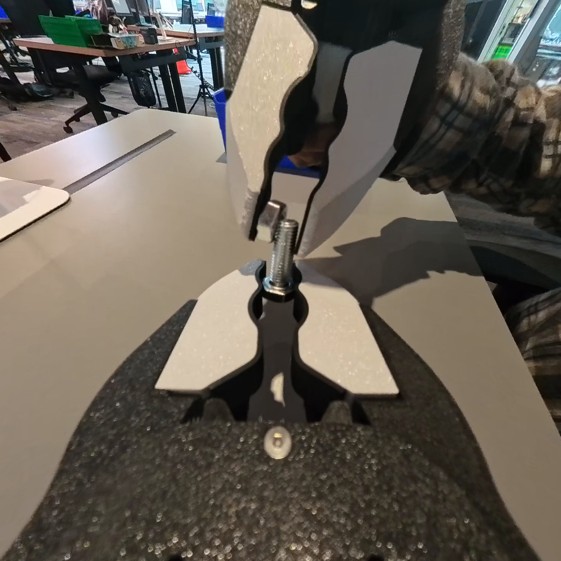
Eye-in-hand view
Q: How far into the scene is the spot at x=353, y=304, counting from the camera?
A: around 94 millimeters
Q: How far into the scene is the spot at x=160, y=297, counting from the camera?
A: around 239 millimeters
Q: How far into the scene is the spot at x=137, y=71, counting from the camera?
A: around 2566 millimeters
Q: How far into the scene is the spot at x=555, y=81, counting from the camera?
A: around 2319 millimeters
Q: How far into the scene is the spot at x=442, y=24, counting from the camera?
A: around 92 millimeters
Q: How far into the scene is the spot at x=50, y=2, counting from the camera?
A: around 2160 millimeters
